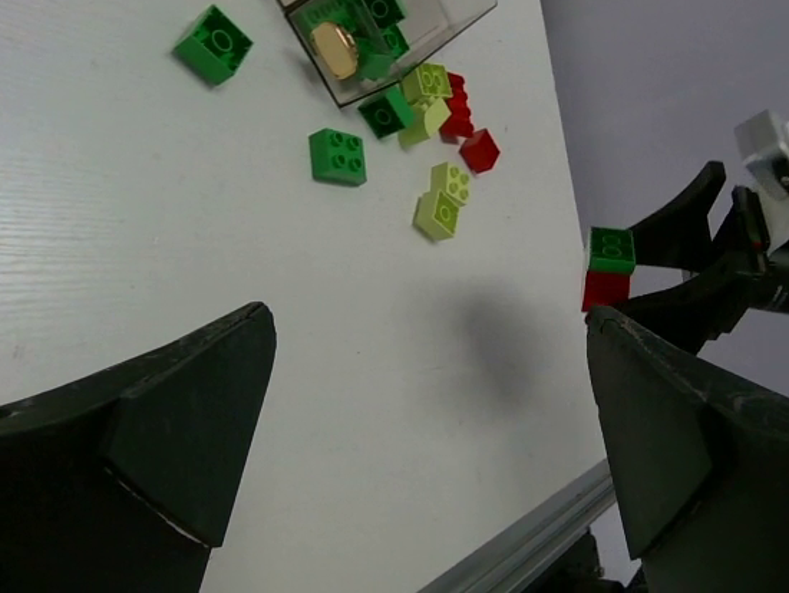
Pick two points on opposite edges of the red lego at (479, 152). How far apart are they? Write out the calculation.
True size ≈ 3.6 cm
Edges: (465, 161), (494, 143)
Size in the image = √((494 − 465)² + (161 − 143)²) = 34 px
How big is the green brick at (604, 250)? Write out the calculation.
True size ≈ 3.2 cm
Edges: (588, 249), (632, 252)
Size in the image = √((632 − 588)² + (252 − 249)²) = 44 px
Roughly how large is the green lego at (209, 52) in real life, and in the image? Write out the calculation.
True size ≈ 3.9 cm
Edges: (193, 71), (234, 25)
Size in the image = √((234 − 193)² + (71 − 25)²) = 62 px
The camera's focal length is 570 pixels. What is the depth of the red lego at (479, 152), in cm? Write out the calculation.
Depth = focal length × true size / size in the image = 570 × 3.6 / 34 = 60.4 cm
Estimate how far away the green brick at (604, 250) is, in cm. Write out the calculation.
Depth = focal length × true size / size in the image = 570 × 3.2 / 44 = 41.5 cm
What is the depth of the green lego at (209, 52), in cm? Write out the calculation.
Depth = focal length × true size / size in the image = 570 × 3.9 / 62 = 35.9 cm
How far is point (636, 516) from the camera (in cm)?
10.9
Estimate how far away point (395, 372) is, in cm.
43.5
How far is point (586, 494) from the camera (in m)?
0.652
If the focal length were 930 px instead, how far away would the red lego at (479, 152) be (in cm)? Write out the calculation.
Depth = focal length × true size / size in the image = 930 × 3.6 / 34 = 98.5 cm
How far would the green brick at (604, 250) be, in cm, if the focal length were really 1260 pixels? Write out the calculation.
Depth = focal length × true size / size in the image = 1260 × 3.2 / 44 = 91.6 cm
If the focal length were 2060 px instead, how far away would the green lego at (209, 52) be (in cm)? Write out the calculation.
Depth = focal length × true size / size in the image = 2060 × 3.9 / 62 = 129.6 cm
